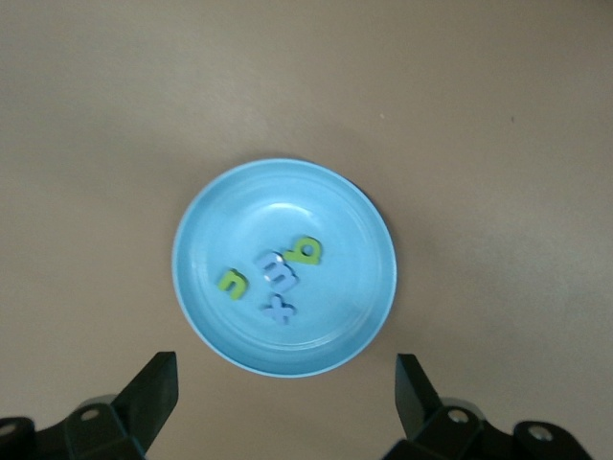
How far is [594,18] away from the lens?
29.2 cm

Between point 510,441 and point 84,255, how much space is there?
38.6cm

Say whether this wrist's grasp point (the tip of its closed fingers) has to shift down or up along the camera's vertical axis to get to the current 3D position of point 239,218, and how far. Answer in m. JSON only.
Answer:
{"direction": "up", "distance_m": 0.076}

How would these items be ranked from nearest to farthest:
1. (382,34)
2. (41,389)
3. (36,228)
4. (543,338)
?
(382,34) < (543,338) < (36,228) < (41,389)

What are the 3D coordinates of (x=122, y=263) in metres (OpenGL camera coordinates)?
(-0.185, -0.029, -0.364)

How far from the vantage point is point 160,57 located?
1.071 ft

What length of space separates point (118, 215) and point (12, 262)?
0.127m

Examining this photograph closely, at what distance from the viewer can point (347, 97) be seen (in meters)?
0.319

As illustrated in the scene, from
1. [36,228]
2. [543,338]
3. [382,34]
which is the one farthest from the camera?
[36,228]

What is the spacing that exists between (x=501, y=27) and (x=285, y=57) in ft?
0.584

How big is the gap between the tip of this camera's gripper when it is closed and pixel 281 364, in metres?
0.195

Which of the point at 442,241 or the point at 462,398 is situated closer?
the point at 442,241

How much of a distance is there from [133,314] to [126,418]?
11.33 inches

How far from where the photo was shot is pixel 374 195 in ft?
1.087

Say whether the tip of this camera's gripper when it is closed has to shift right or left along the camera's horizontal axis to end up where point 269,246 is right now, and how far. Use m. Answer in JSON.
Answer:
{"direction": "left", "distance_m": 0.026}

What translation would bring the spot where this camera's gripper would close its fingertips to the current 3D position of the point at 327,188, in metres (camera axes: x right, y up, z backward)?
(0.025, 0.101, -0.154)

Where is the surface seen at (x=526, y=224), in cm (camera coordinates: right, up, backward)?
(19.1, 0.8, -32.5)

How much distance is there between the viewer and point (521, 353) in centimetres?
34.6

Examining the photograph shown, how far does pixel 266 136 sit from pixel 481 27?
199 millimetres

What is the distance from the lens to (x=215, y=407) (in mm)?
383

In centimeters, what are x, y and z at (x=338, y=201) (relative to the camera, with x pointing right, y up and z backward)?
(2.5, 2.8, -32.1)

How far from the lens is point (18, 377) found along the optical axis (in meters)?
0.396

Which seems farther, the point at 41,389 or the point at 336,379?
the point at 41,389

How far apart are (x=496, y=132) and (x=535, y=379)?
0.766ft

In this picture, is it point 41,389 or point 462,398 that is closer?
point 462,398

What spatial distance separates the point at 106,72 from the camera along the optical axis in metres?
0.332

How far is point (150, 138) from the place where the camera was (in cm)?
34.0
